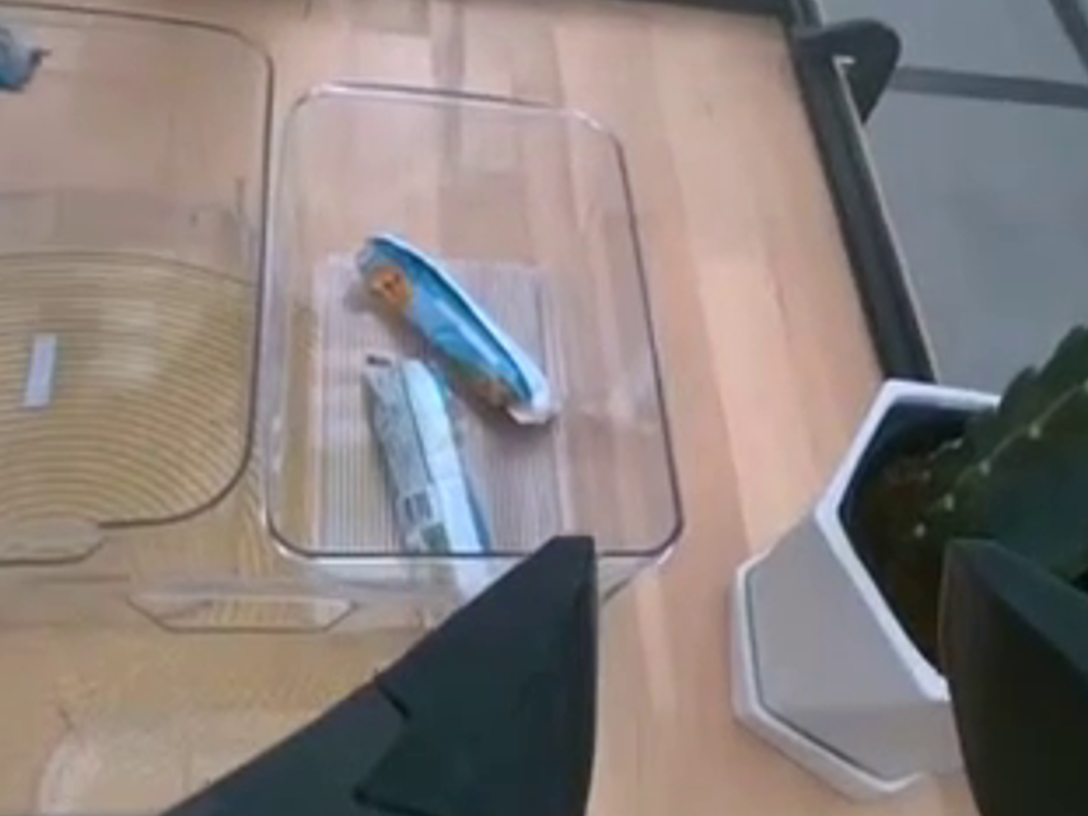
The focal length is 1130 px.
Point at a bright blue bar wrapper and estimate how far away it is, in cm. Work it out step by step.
Location: (404, 278)
Edges: (369, 244), (545, 419)
Size in pixels = √((545 - 369)² + (419 - 244)²) = 248 px
Actual size ≈ 12.6 cm
Distance from the camera = focal length × actual size / size in pixels = 1130 × 12.6 / 248 = 57.4 cm
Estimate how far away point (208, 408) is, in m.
0.523
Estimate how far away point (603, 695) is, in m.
0.498
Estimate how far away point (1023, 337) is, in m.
1.913
